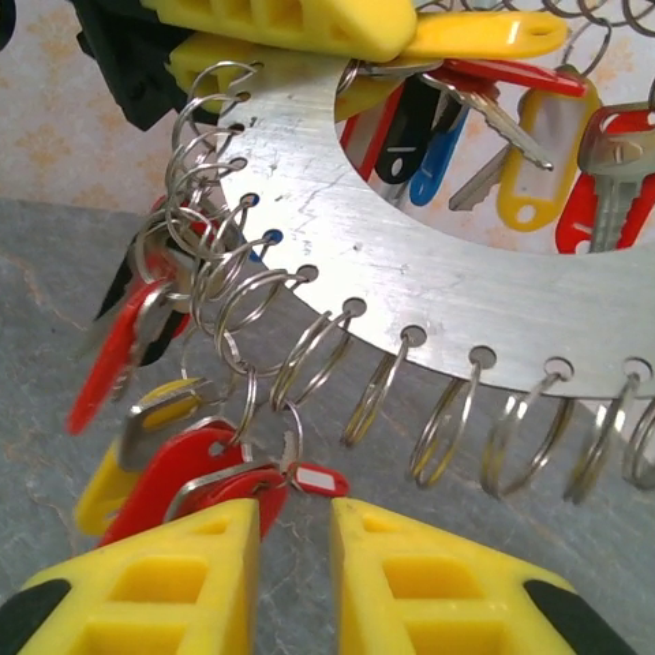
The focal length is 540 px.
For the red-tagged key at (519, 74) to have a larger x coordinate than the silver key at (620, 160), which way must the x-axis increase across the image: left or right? left
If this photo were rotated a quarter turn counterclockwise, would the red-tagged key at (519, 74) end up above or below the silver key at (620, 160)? below
